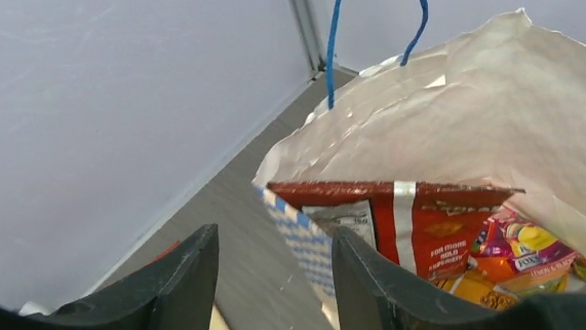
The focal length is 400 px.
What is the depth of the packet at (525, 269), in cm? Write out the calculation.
Actual span ≈ 7.3 cm
Endpoints: (512, 291), (548, 232)
Span in pixels = sqrt((548 - 512)^2 + (291 - 232)^2) = 69 px
Distance from the camera = focal length * actual span / span in pixels = 400 * 7.3 / 69 = 42.3 cm
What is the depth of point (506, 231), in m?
0.422
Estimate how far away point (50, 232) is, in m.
0.610
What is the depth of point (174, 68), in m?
0.632
